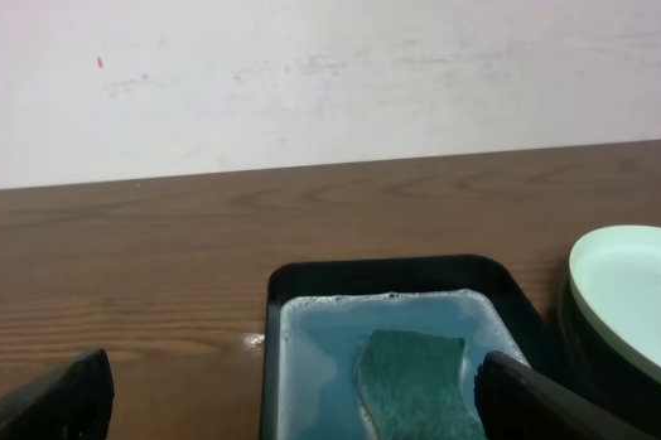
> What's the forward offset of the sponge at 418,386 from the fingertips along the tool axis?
0.115 m
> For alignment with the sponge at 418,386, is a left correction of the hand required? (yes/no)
no
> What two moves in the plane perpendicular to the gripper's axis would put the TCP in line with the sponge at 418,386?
0.078 m to the right; 0.129 m down
